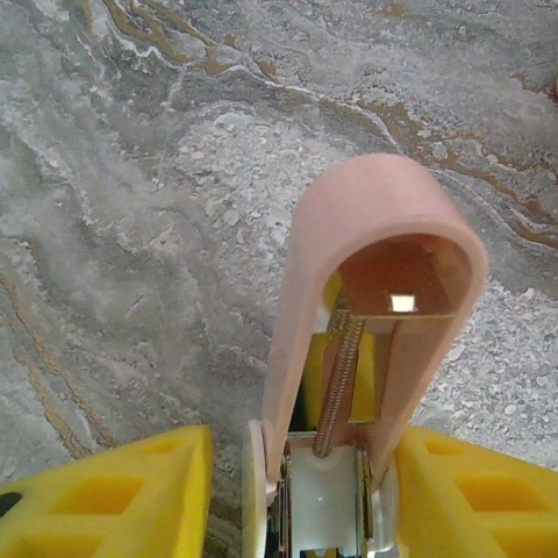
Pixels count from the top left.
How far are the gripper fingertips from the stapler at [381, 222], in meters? Around 0.061 m, I'd say.
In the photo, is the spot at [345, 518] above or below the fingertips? The spot at [345, 518] appears below the fingertips in the photo.
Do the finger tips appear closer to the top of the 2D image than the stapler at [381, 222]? No.
